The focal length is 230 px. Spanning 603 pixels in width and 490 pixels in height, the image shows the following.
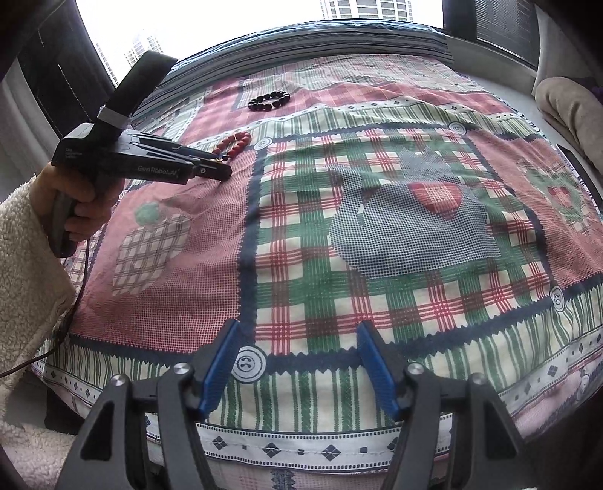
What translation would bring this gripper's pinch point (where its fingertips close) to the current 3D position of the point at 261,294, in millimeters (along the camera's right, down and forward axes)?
(-25, -14, 22)

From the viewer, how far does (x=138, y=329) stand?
15.1 centimetres

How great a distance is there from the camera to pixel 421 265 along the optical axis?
0.14 metres

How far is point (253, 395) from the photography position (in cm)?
11.7

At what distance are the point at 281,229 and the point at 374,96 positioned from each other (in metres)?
0.27

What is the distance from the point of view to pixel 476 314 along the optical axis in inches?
4.40

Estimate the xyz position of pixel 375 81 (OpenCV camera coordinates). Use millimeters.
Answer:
(137, -316, 301)

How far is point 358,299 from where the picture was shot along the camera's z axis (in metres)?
0.14

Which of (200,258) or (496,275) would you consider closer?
(496,275)

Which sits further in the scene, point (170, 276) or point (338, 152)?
point (338, 152)

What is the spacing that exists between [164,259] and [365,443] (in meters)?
0.21

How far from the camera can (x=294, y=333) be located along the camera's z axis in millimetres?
134

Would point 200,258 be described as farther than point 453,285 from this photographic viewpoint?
Yes

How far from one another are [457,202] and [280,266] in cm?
14.6

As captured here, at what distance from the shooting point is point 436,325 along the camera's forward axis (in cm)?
11.6

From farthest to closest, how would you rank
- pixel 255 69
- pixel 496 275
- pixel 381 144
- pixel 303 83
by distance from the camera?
pixel 255 69, pixel 303 83, pixel 381 144, pixel 496 275

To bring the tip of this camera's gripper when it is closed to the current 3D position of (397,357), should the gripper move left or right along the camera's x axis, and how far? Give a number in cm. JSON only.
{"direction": "right", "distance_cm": 3.9}

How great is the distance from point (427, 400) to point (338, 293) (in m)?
0.09

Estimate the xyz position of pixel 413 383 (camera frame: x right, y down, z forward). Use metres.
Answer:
(0.041, 0.044, 0.067)

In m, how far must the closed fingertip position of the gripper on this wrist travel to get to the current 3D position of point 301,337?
0.009

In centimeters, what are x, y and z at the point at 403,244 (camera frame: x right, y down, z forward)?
(7.1, -1.1, 14.5)

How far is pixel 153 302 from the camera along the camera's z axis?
158 millimetres

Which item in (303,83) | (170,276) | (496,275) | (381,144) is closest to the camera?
(496,275)

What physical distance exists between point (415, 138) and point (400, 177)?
0.08 meters

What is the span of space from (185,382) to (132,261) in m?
0.19

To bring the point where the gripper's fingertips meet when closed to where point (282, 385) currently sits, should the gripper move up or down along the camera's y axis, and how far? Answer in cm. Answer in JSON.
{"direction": "down", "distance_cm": 3.4}

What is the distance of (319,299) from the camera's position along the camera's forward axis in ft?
0.46
